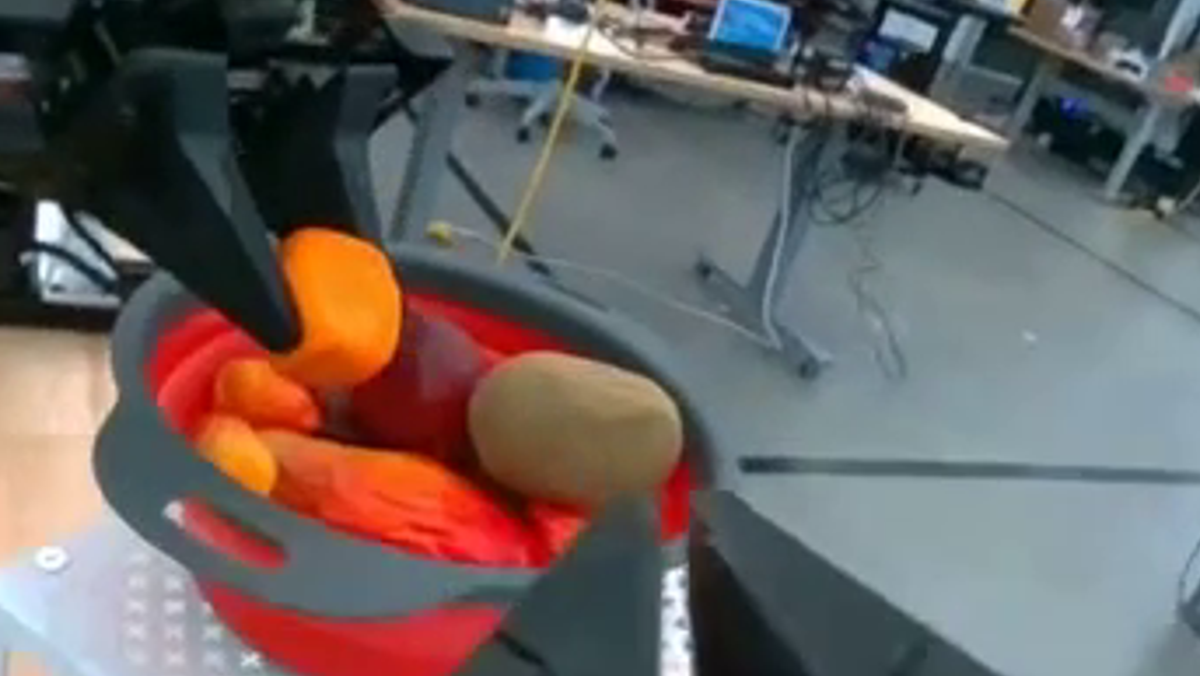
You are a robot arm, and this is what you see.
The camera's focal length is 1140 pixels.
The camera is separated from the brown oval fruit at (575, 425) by 14.0 in.
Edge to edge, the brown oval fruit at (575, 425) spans 1.8 in.
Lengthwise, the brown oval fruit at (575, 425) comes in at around 2.7 in.
